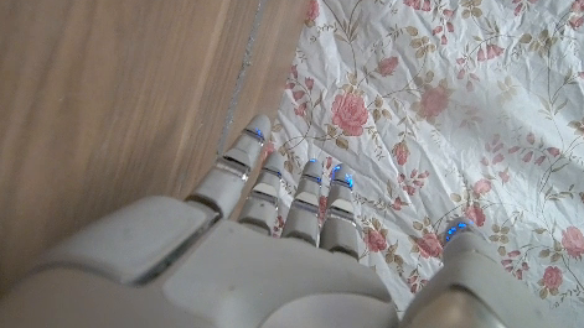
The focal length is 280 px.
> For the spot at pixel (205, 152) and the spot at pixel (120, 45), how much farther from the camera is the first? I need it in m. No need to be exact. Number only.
0.13
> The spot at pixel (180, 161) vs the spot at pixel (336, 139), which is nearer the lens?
spot at pixel (180, 161)
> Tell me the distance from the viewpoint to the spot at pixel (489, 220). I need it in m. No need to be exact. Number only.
0.52
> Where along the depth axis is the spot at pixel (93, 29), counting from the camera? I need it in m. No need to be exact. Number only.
0.13
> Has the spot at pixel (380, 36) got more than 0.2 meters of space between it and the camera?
Yep.
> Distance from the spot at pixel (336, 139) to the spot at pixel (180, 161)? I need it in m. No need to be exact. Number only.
0.37
